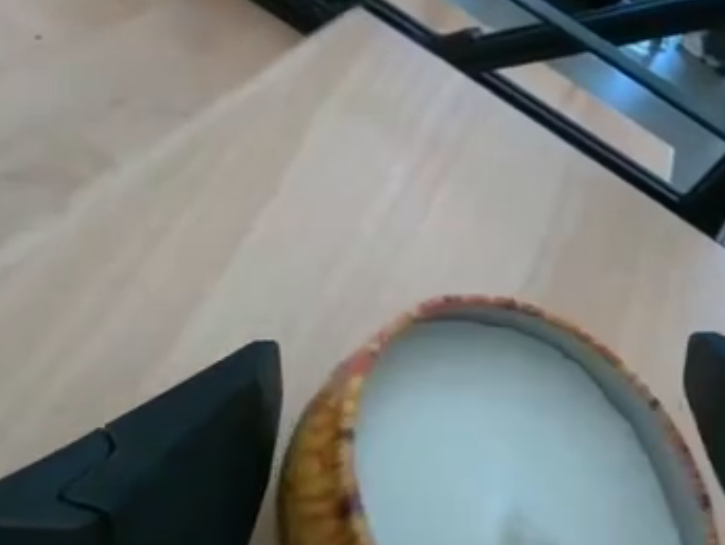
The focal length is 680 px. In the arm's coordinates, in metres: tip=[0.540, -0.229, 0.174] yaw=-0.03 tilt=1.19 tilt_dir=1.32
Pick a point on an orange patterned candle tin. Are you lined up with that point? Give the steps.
Orange patterned candle tin: pixel (468, 405)
Going straight down, the gripper lands at: (478, 359)
Offset right in the picture ≈ -0.006 m
Offset up in the picture ≈ -0.012 m
Picture right, in the arm's axes = (cos(yaw), sin(yaw)) = (cos(-0.03), sin(-0.03)) = (1.000, -0.030)
Picture up, in the arm's axes = (-sin(yaw), cos(yaw)) = (0.030, 1.000)
Move = offset right · picture right + offset up · picture up = -0.006 · (1.000, -0.030) + (-0.012) · (0.030, 1.000) = (-0.006, -0.012) m
New position = tip + move = (0.540, -0.229) + (-0.006, -0.012) = (0.534, -0.241) m
Length of the move = √((-0.006)² + (-0.012)²) = 0.013 m
Lined up (within 0.02 m)? 0.013 < 0.02, so yes
